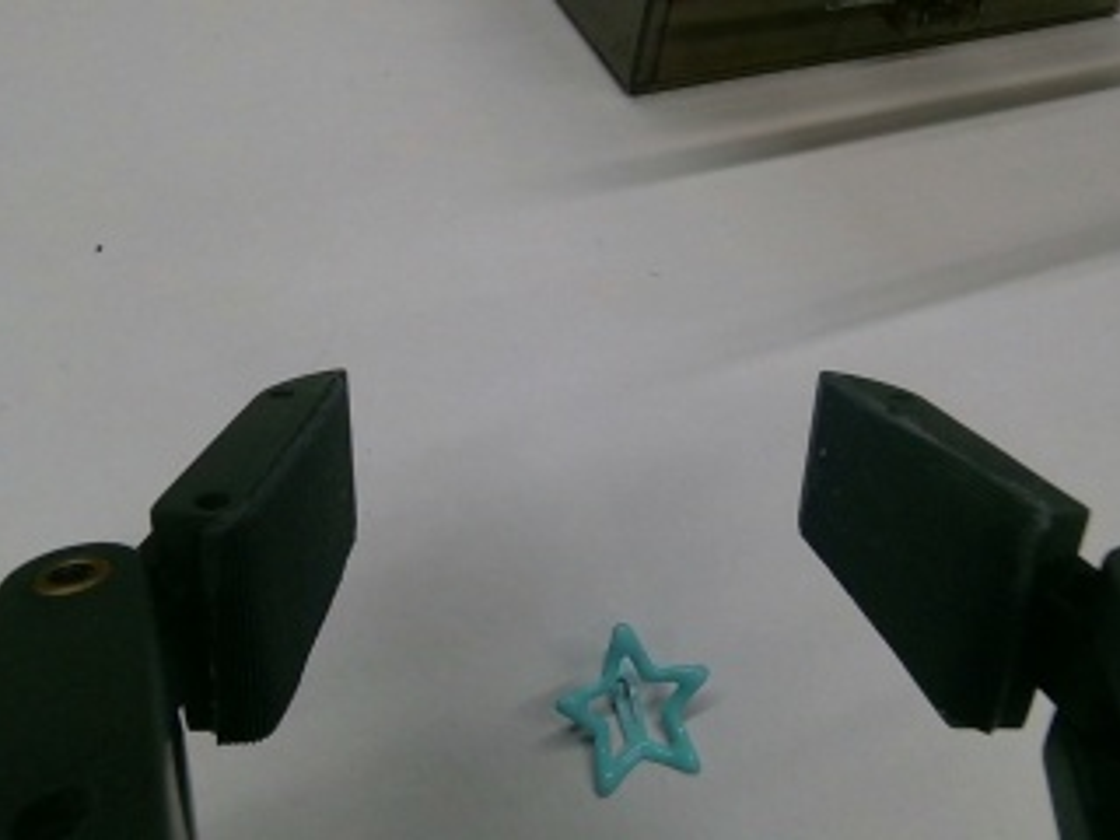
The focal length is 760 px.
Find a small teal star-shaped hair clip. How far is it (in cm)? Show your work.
Pixel: (631, 673)
Edges: (614, 626), (651, 761)
Size in the image = √((651 − 614)² + (761 − 626)²) = 140 px
Actual size ≈ 2.6 cm
Distance = focal length × actual size ÷ size in the image = 760 × 2.6 ÷ 140 = 14.1 cm
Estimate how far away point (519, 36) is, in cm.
27.7
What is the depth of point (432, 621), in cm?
15.7
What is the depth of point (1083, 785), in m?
0.066
